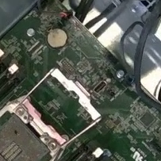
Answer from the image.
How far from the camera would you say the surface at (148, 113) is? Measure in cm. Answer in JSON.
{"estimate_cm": 33.2}
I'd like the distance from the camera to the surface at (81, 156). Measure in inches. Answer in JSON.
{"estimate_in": 12.4}
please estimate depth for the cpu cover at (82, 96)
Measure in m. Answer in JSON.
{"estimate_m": 0.322}
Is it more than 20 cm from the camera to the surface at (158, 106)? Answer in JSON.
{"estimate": true}
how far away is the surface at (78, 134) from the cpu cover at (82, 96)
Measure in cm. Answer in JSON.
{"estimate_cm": 3.8}
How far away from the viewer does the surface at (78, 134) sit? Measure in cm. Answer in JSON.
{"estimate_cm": 31.7}
